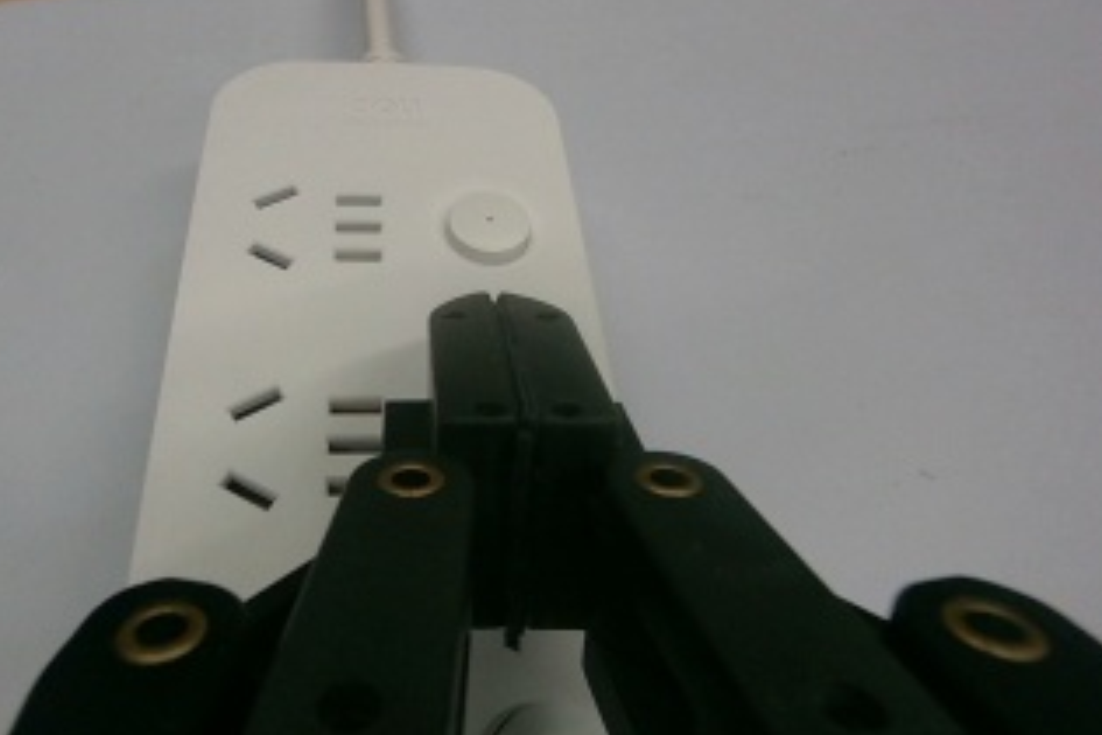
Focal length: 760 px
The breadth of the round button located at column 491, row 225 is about 1.4 cm.
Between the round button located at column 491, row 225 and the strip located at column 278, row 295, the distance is 3.7 cm.
